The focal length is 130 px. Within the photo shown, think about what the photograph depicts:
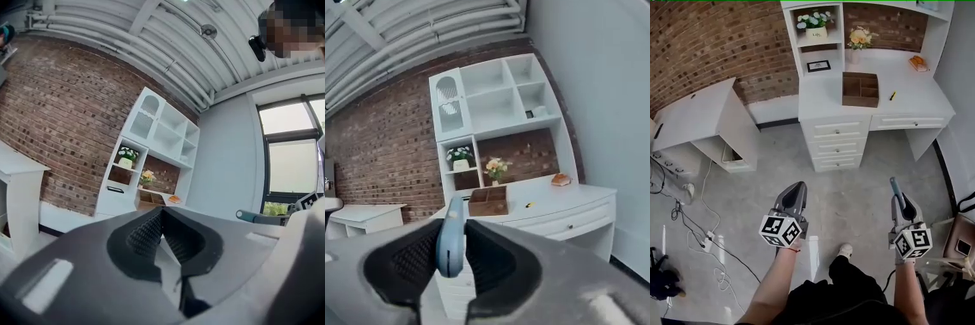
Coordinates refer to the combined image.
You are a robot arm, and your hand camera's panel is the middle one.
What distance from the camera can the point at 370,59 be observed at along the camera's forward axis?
890mm

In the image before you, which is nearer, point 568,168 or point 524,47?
point 568,168

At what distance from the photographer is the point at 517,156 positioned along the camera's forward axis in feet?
4.120

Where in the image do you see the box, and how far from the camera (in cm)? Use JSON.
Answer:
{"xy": [488, 201], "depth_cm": 62.5}

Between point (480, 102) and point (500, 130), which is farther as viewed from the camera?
point (480, 102)

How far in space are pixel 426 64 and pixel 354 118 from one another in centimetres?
145.8

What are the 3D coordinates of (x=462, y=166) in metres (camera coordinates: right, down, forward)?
(-0.186, 0.031, 0.984)

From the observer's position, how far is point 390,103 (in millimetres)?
1308

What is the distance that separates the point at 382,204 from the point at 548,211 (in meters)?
1.695

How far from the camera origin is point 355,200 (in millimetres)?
1226

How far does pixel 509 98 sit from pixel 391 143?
4.655 feet

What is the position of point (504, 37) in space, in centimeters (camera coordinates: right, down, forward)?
(32.0, -164.3, 133.4)

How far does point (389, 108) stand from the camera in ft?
4.278

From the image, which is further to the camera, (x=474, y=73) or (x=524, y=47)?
(x=524, y=47)

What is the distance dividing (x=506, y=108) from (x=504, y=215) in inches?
38.53

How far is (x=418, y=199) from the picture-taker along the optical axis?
123.9cm

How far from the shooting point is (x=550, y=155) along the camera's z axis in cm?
125.8

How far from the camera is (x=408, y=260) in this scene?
2.11 inches
